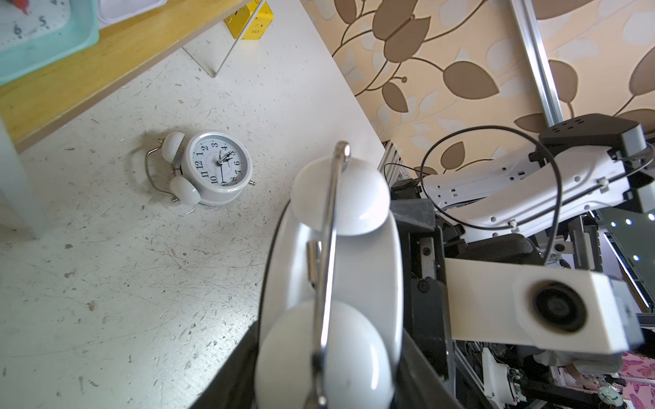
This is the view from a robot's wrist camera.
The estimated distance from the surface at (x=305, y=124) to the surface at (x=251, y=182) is 205 mm.
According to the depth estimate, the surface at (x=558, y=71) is 546 mm from the camera.
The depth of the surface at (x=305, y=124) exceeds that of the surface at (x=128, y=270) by 263 mm.
